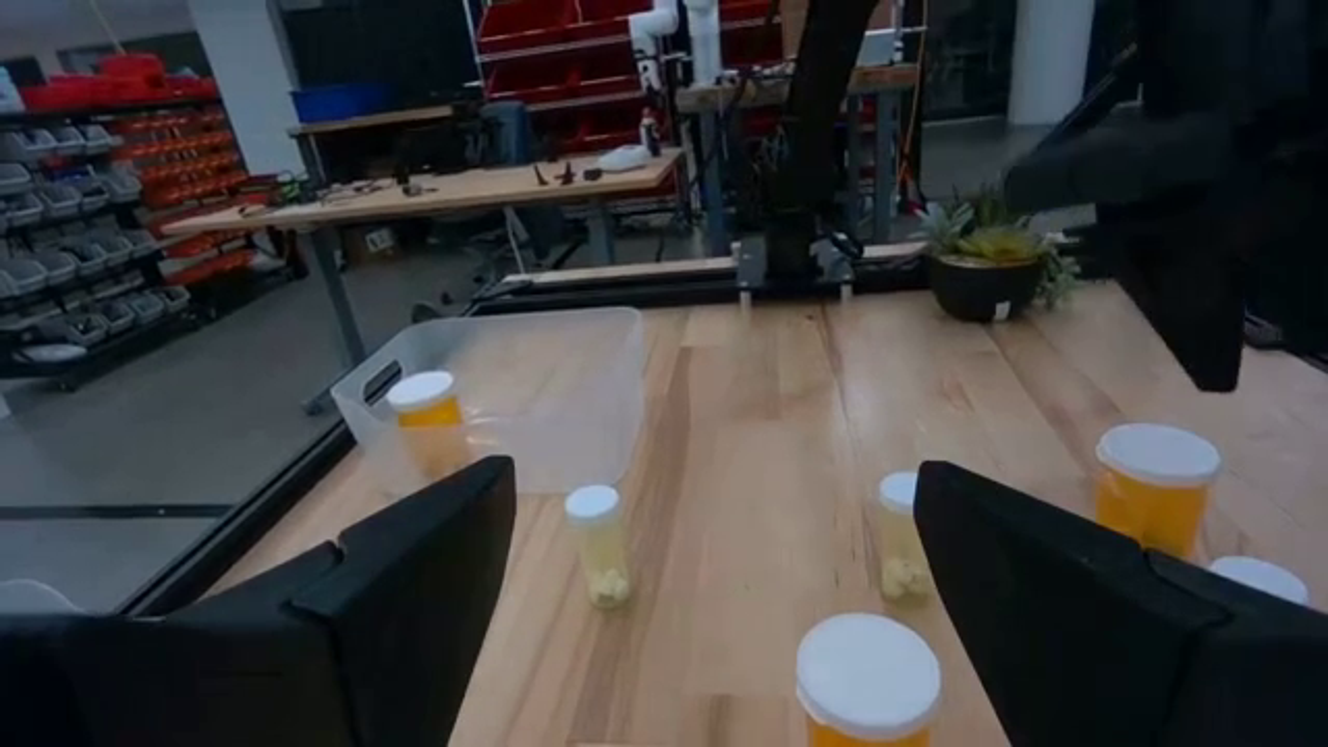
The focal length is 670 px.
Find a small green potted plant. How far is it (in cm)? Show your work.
Position in the image: (999, 268)
Edges: (982, 190), (1014, 317)
Apparent size = √((1014 - 982)² + (317 - 190)²) = 131 px
Actual size ≈ 12.2 cm
Distance from the camera = focal length · actual size / apparent size = 670 · 12.2 / 131 = 62.4 cm
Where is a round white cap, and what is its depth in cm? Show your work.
Position in the image: (422, 391)
Edges: (388, 402), (452, 380)
Apparent size = √((452 - 388)² + (402 - 380)²) = 68 px
Actual size ≈ 4.4 cm
Distance from the camera = focal length · actual size / apparent size = 670 · 4.4 / 68 = 43.4 cm
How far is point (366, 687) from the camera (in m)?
0.063
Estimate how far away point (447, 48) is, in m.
3.760
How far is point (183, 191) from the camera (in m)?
3.926
